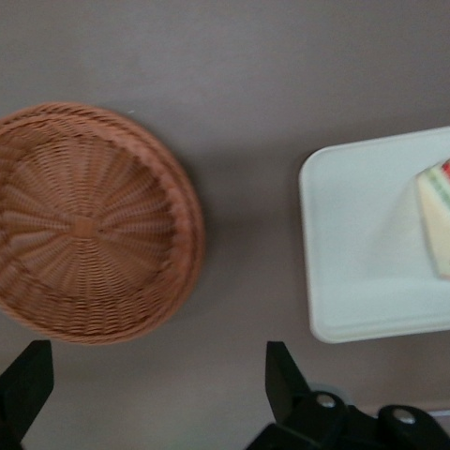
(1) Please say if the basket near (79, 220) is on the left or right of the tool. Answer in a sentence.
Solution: In this image, the basket near (79, 220) sits on the gripper's left.
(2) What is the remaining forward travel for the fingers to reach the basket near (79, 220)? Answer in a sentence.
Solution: The fingertips would draw even with the basket near (79, 220) after a forward move of 0.298 meters.
